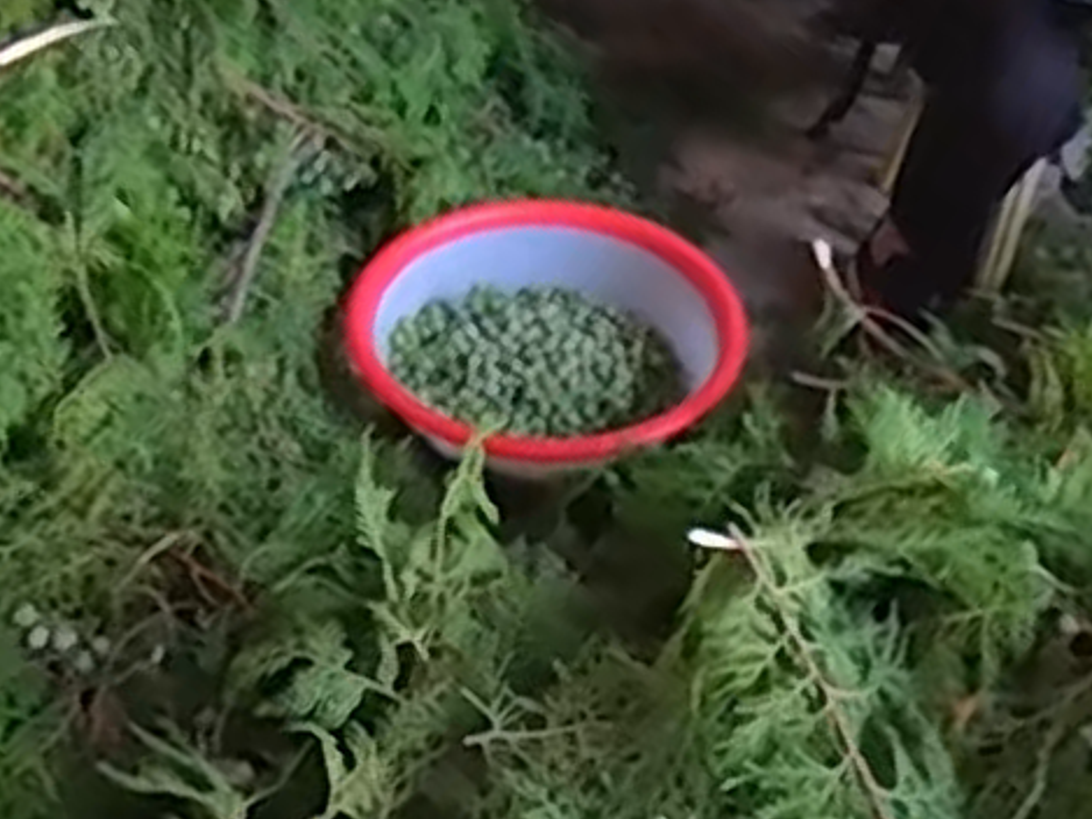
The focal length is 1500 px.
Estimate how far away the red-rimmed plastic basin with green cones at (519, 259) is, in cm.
145.2
